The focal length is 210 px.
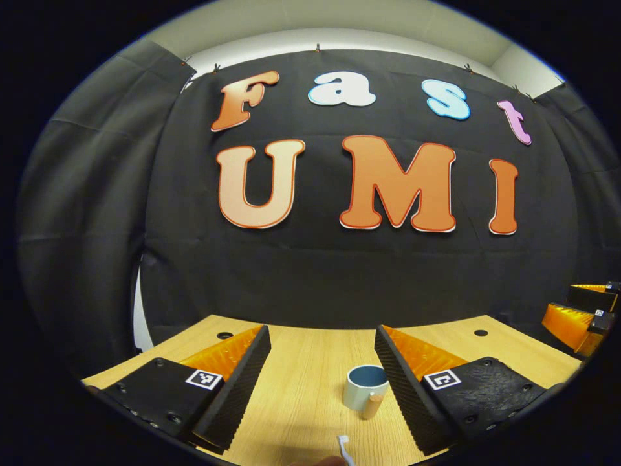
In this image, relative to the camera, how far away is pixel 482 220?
564 millimetres

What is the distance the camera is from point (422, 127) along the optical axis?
60.1 cm

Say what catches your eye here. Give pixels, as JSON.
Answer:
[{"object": "toothbrush", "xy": [342, 441]}, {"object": "cup", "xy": [365, 386]}]

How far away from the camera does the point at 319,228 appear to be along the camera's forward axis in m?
0.658

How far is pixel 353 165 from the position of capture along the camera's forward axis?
64.0 centimetres

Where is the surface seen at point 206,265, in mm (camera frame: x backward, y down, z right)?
(-705, 137, -394)

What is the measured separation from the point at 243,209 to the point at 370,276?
49.7cm

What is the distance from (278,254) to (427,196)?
541 mm

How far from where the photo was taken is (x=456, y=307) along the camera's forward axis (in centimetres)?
59.4

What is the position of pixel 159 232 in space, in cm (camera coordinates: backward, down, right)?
(-71.5, -1.0, -64.7)

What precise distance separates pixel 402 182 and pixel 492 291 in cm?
64.4

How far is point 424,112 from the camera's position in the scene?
593mm

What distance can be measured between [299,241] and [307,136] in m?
0.415

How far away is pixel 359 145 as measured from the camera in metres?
0.634

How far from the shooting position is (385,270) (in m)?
0.637
